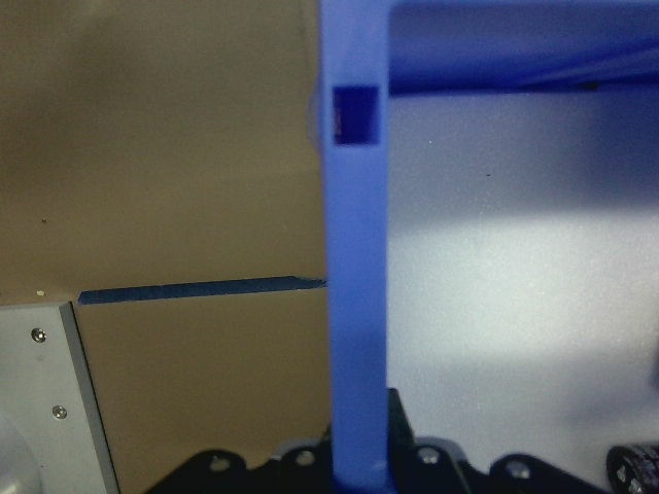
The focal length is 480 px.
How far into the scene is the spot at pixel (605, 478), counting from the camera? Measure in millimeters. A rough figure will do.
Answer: 256 millimetres
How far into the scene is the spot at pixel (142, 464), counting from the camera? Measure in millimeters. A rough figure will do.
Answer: 360 millimetres
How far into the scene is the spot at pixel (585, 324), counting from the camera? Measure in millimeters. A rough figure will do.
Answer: 237 millimetres
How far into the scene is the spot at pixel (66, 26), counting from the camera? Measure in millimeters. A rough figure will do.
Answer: 290 millimetres
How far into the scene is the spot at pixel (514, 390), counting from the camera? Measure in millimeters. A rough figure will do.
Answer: 244 millimetres
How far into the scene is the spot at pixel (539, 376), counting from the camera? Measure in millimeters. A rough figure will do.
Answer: 242 millimetres
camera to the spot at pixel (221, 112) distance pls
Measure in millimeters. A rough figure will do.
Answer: 294 millimetres
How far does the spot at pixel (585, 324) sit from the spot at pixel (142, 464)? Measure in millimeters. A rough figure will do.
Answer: 323 millimetres
